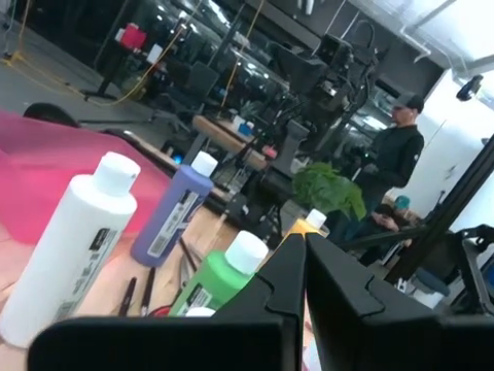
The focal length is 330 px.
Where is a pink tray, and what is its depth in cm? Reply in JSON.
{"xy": [30, 153], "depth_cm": 47.6}
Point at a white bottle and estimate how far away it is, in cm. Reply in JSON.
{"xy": [96, 207], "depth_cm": 23.2}
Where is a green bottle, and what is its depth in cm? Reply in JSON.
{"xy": [226, 271], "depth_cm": 25.0}
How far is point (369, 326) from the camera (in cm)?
5.5
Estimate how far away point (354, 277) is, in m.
0.073
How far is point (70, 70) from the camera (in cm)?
414.0
